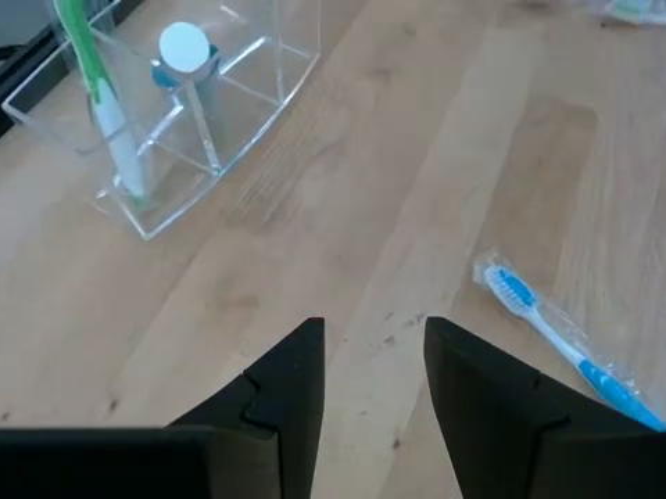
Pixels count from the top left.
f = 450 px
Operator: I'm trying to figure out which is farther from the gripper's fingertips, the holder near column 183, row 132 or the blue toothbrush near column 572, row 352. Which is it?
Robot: holder
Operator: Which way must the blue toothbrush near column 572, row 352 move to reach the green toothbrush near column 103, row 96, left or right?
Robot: left
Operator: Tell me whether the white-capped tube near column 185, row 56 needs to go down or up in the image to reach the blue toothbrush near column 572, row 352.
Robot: down
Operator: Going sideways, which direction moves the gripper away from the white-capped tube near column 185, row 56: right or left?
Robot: right
